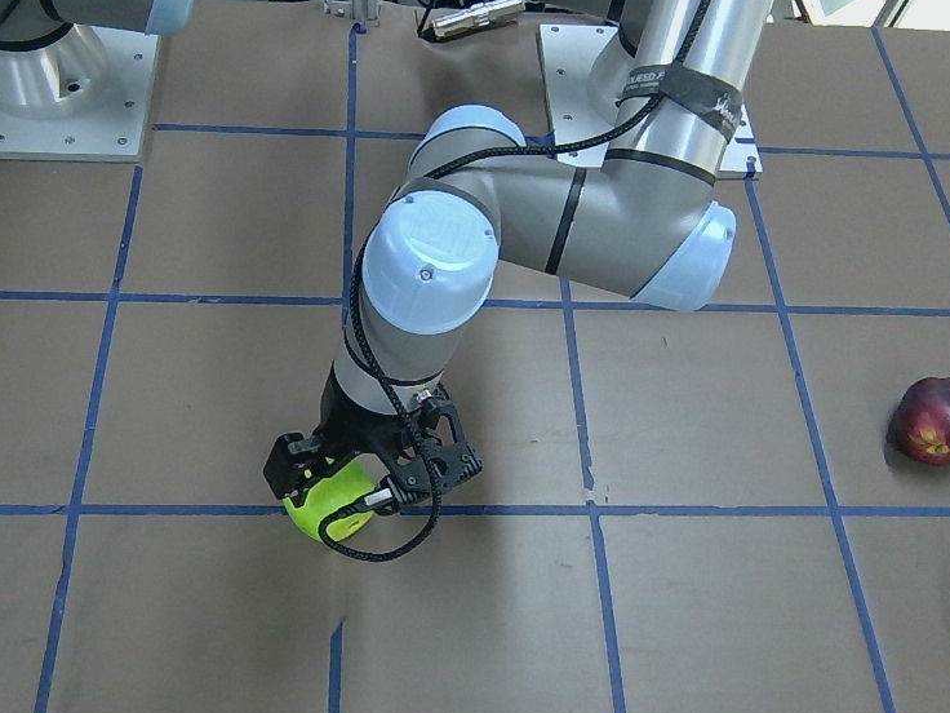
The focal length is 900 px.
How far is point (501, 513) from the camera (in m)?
0.860
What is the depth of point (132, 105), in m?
1.087
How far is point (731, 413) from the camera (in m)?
0.921
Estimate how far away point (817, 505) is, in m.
0.875
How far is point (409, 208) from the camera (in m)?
0.529
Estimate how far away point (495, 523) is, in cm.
85.8
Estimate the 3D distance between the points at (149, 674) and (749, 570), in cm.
55.2
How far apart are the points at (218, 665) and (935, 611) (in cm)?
65.3
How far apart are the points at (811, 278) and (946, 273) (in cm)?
16.3
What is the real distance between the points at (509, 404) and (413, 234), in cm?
42.8
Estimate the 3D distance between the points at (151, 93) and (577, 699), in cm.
84.4
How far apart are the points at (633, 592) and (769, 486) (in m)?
0.182
